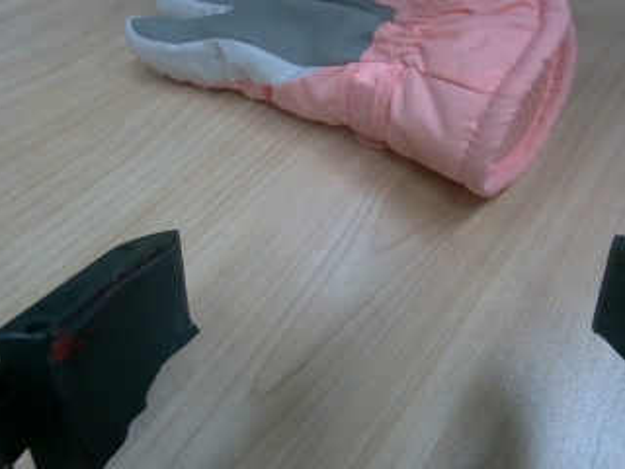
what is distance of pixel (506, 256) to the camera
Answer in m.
0.136
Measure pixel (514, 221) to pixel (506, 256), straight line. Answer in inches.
0.6
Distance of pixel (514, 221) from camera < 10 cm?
no
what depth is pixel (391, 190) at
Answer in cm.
15.8
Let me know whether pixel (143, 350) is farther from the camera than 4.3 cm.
yes
